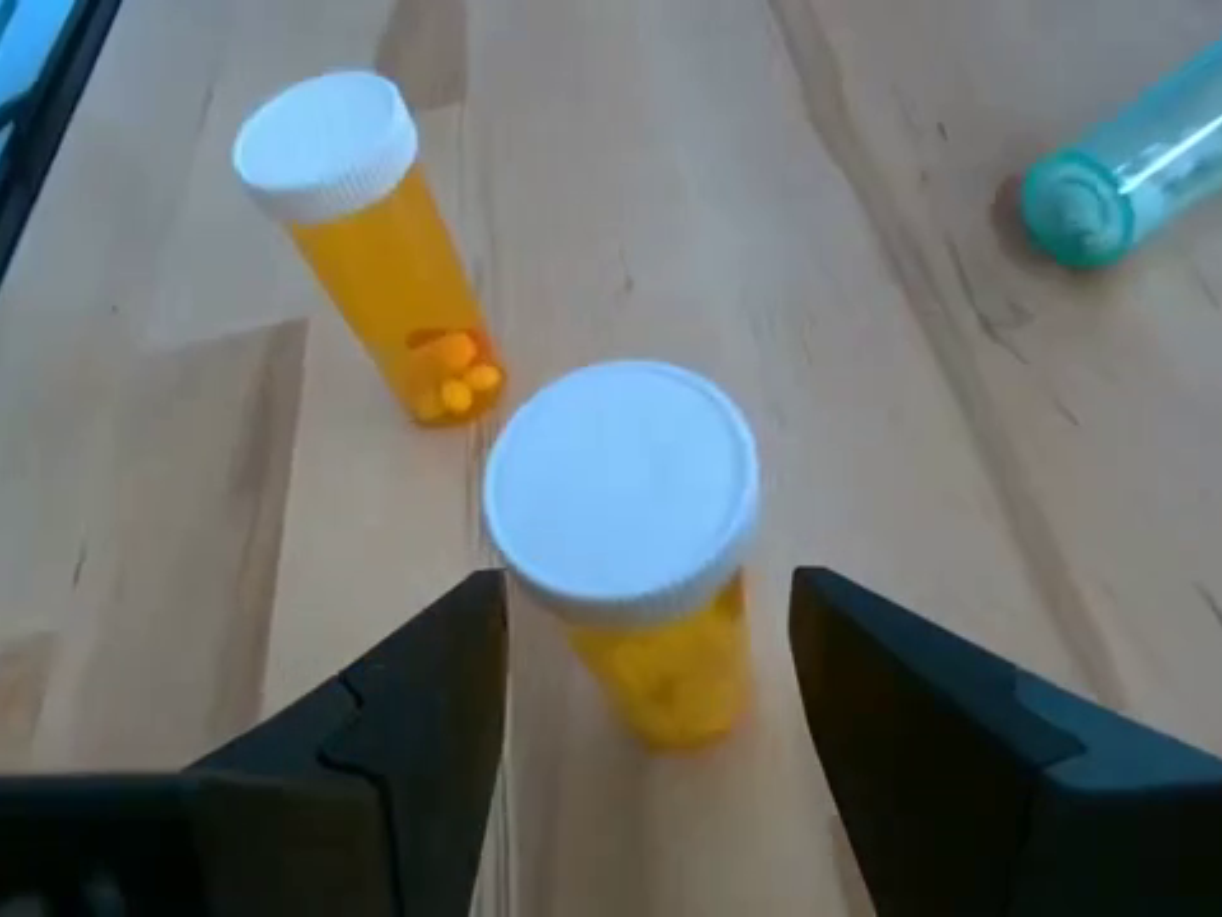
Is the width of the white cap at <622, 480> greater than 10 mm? yes
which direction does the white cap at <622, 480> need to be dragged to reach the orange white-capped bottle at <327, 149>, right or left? left
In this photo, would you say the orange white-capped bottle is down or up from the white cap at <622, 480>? up
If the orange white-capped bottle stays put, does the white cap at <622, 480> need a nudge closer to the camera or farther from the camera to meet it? farther
